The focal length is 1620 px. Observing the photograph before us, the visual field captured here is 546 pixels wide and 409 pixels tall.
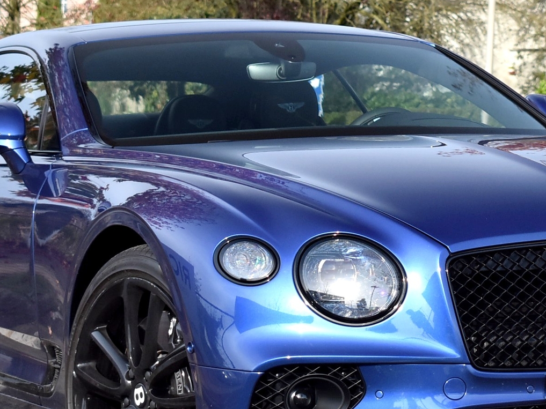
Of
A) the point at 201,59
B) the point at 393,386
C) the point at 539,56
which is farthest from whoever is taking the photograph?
the point at 539,56

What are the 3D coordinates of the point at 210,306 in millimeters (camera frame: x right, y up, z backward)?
(-159, -260, -4142)

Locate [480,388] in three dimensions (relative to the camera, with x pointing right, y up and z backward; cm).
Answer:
(52, -46, -405)

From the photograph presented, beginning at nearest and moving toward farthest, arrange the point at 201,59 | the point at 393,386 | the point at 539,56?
the point at 393,386 → the point at 201,59 → the point at 539,56

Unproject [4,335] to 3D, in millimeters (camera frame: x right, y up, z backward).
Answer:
(-876, -428, -5362)

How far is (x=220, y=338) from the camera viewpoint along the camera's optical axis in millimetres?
4112

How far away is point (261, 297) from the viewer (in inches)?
160

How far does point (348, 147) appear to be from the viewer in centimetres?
488

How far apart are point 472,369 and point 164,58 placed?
6.69ft

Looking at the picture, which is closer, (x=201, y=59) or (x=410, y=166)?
(x=410, y=166)

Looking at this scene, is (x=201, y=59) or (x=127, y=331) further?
(x=201, y=59)

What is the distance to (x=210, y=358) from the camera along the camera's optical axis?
13.6 ft

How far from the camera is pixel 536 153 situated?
16.0 feet

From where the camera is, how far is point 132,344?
4567 millimetres

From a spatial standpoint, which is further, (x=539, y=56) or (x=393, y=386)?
(x=539, y=56)

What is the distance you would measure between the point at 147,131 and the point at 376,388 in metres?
1.59

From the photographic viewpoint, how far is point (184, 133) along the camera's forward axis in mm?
5280

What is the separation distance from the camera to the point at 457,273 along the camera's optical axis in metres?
4.08

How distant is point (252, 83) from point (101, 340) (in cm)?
123

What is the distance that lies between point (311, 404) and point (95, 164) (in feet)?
4.22

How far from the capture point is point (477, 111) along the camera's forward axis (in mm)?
5761

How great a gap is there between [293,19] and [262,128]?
29635 mm

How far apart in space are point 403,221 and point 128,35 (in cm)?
202
